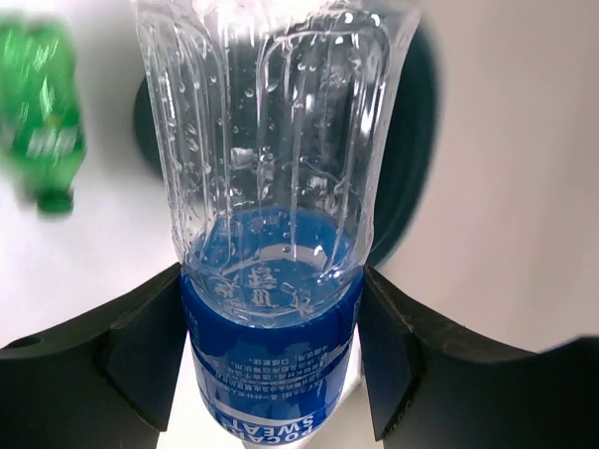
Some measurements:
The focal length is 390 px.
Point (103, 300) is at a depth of 43 cm.
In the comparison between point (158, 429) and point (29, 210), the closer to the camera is point (158, 429).
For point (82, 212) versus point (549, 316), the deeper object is point (549, 316).
